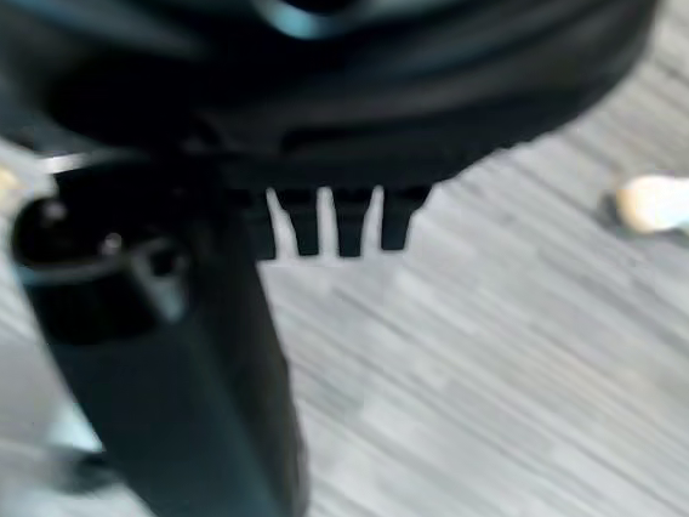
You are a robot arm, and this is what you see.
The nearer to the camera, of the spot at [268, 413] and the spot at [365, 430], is the spot at [268, 413].
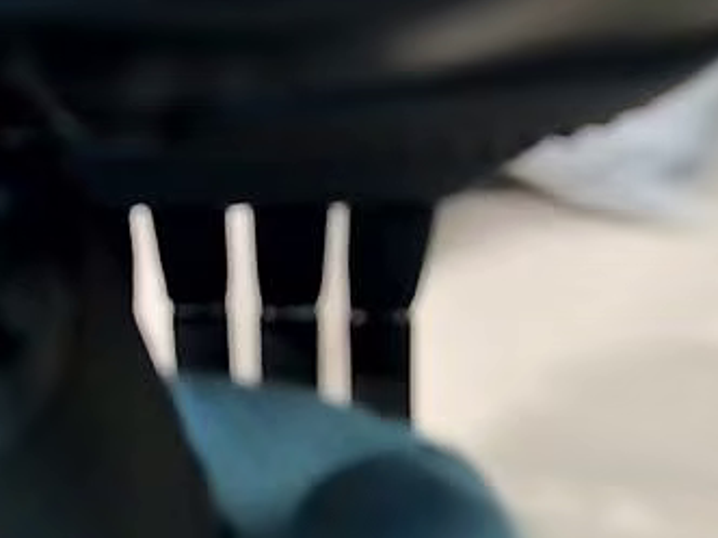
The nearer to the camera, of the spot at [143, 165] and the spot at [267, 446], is the spot at [143, 165].
